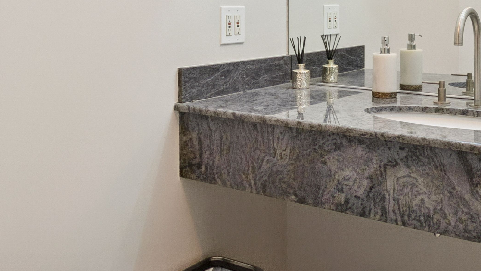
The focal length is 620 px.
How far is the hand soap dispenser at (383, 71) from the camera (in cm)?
195.5
